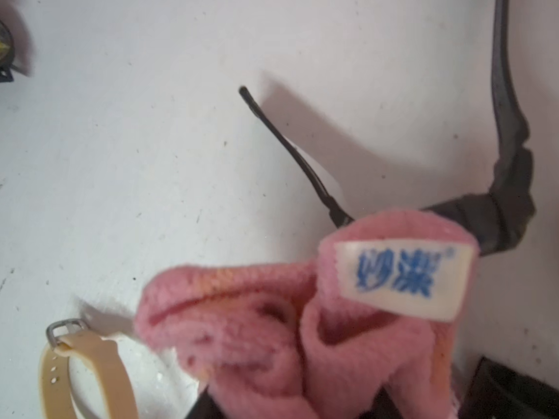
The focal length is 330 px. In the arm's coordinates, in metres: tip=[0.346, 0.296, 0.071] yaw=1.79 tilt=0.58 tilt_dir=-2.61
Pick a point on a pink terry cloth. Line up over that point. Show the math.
Pink terry cloth: at (297, 353)
Going straight down, the gripper lands at: (322, 338)
Offset right in the image ≈ 0.004 m
Offset up in the image ≈ 0.018 m, ignoring height (the point only appears below the landing spot because of the viewpoint)
Image right, in the arm's axes = (cos(yaw), sin(yaw)) = (cos(1.79), sin(1.79)) = (-0.217, 0.976)
Image up, in the arm's axes = (-sin(yaw), cos(yaw)) = (-0.976, -0.217)
Move = offset right × image right + offset up × image up = 0.004 × (-0.217, 0.976) + 0.018 × (-0.976, -0.217) = (-0.018, 0.000) m
New position = tip + move = (0.346, 0.296) + (-0.018, 0.000) = (0.328, 0.296) m
Length of the move = √((-0.018)² + 0.000²) = 0.018 m
Lined up before moving (within 0.02 m)? 0.018 < 0.02, so yes
